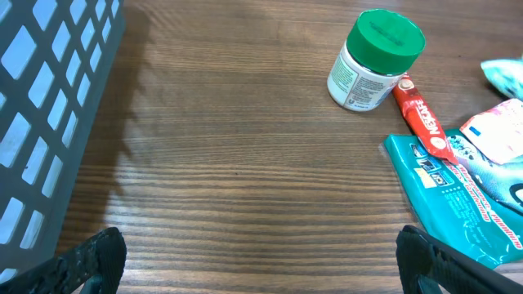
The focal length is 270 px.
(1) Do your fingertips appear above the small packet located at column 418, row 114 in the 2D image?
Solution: No.
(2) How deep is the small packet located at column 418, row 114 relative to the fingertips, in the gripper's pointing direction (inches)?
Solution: Something like 8.0 in.
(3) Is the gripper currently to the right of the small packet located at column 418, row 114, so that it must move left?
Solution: no
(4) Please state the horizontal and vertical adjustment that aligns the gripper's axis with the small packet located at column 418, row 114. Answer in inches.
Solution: Shift 6.7 in to the right and 0.9 in down.
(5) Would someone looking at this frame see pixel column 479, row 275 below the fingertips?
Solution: Yes.
